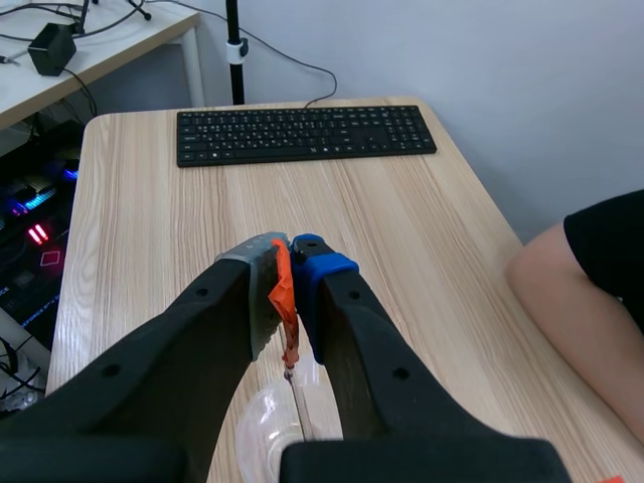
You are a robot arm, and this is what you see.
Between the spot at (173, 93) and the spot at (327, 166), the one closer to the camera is the spot at (327, 166).
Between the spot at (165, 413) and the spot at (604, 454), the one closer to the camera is the spot at (165, 413).
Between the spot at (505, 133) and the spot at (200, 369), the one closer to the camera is the spot at (200, 369).
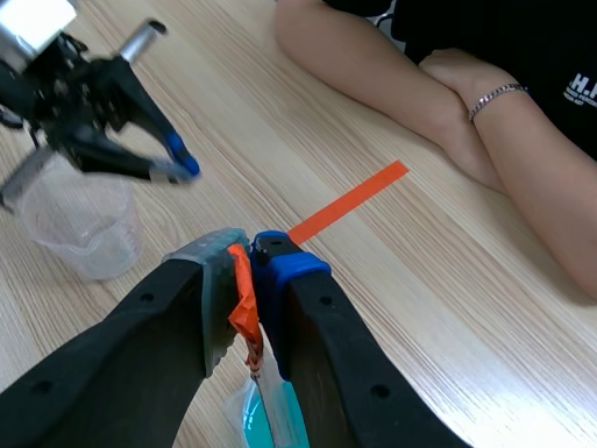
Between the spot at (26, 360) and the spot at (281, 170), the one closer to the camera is the spot at (26, 360).
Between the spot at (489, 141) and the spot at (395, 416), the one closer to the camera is the spot at (395, 416).
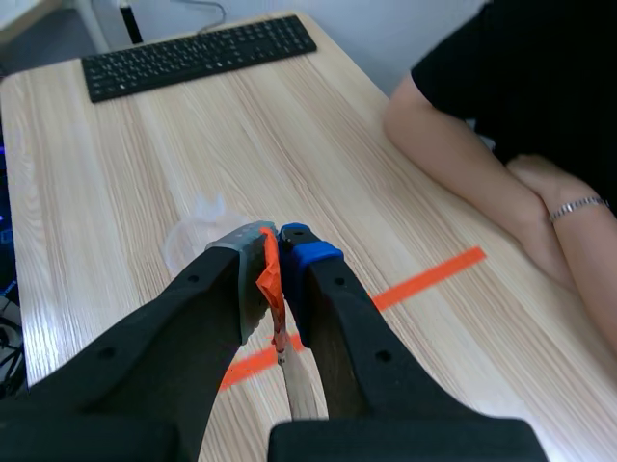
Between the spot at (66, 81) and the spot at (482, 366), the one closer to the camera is the spot at (482, 366).
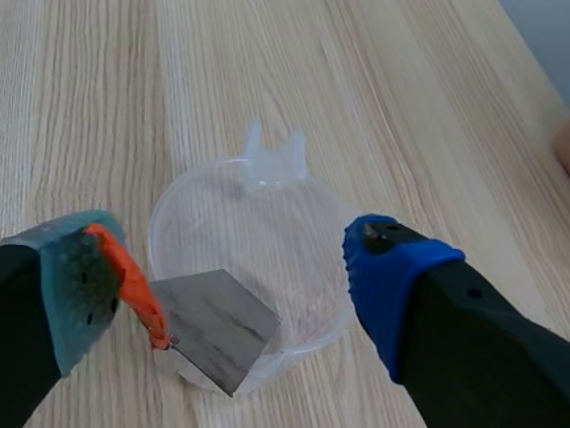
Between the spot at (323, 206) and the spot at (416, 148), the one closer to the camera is the spot at (323, 206).
